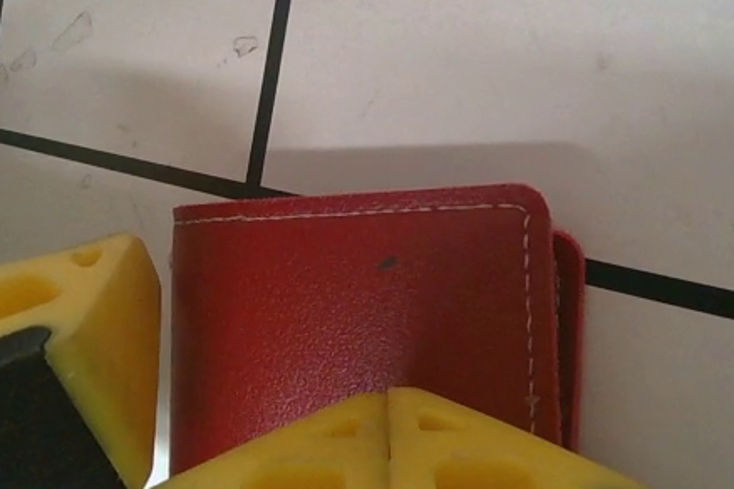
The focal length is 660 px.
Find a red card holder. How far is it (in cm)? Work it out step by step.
Location: (312, 302)
Endpoints: (173, 338), (581, 312)
Size in pixels = sqrt((581 - 173)^2 + (338 - 312)^2) = 409 px
Actual size ≈ 7.1 cm
Depth = focal length * actual size / size in pixels = 660 * 7.1 / 409 = 11.5 cm
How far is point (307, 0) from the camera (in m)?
0.13
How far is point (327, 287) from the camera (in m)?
0.10
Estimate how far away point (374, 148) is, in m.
0.12
